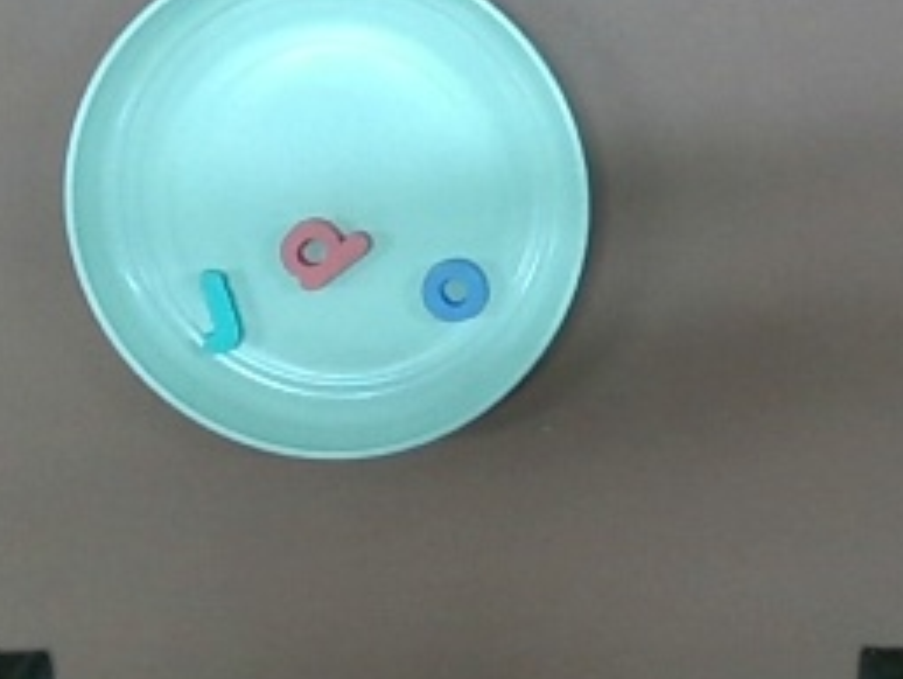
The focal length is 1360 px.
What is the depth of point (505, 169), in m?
0.527
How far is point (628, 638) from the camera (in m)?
0.562
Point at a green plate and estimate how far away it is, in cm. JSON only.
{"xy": [320, 82], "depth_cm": 52.5}
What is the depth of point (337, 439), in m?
0.529
